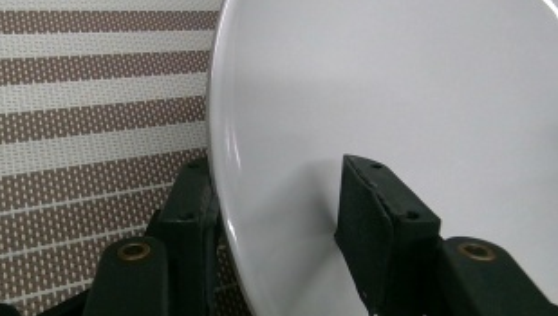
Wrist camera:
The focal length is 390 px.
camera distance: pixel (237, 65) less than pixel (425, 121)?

yep

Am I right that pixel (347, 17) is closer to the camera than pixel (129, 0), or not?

yep

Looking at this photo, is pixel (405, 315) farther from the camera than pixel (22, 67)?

nope

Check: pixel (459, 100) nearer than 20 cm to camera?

yep

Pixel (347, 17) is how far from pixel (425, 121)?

4 cm

